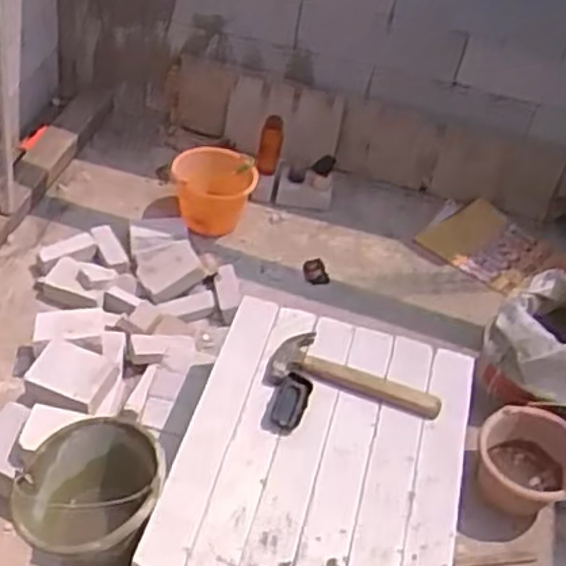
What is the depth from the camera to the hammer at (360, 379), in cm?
138.9
